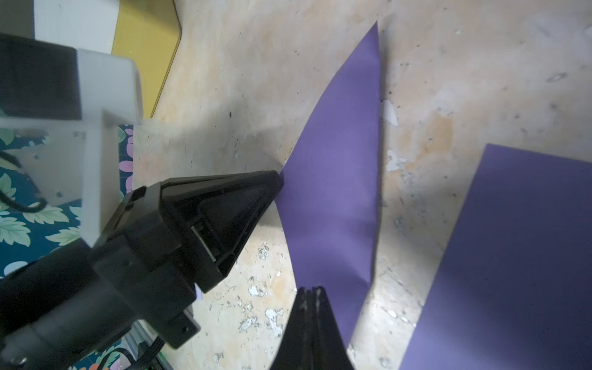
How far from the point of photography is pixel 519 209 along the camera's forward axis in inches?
3.44

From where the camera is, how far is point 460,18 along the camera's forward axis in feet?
0.336

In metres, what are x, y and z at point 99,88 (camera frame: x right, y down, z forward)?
(-0.097, -0.041, 0.098)

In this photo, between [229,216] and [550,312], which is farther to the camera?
[229,216]

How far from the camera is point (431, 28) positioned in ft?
0.361

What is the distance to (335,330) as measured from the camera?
0.068 metres

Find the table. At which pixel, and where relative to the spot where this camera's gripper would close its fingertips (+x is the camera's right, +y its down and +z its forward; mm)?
[224,80], offset (-97, -161, 151)

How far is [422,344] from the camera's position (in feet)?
0.356

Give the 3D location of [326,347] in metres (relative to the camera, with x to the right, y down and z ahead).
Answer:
(0.006, 0.046, 0.062)

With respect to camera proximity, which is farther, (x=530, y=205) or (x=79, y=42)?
(x=79, y=42)

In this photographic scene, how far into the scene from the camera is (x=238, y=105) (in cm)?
22.5

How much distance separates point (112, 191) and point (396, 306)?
17.2 centimetres

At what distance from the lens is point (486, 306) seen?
0.093m

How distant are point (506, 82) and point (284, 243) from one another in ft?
0.533

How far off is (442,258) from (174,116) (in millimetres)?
402

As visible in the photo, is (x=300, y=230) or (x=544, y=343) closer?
(x=544, y=343)

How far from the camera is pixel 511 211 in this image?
8.9 cm

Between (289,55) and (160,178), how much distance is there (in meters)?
0.353
